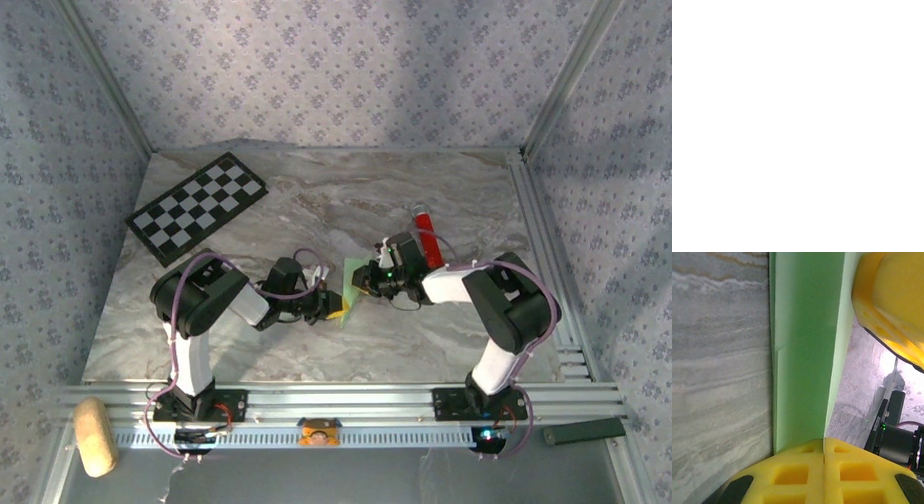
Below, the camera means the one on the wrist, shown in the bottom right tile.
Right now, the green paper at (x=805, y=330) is 5.2 cm from the gripper tips.
